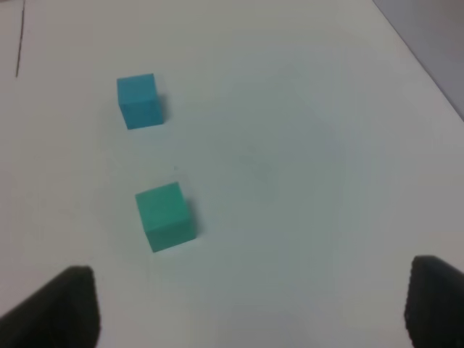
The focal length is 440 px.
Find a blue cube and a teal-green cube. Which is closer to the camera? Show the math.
Blue cube: at (139, 100), depth ≈ 43.2 cm
Teal-green cube: at (165, 216), depth ≈ 34.8 cm
Depths: 34.8 < 43.2
Closer to the camera: teal-green cube
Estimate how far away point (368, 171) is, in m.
0.42
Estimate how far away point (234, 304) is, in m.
0.34
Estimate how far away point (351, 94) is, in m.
0.49
